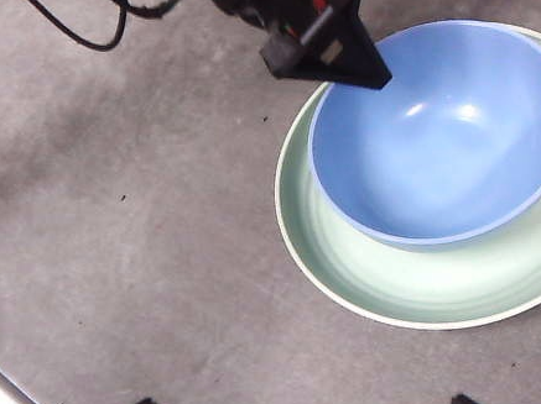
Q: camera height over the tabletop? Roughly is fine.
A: It's 32 centimeters up.
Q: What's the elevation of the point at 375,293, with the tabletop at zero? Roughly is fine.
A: It's 0 centimeters up.
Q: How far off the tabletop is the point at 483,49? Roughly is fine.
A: Its height is 4 centimeters.
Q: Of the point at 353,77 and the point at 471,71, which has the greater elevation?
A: It's the point at 353,77.
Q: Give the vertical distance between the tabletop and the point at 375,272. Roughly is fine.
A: It's 0 centimeters up.
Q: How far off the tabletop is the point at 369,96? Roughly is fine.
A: Its height is 3 centimeters.
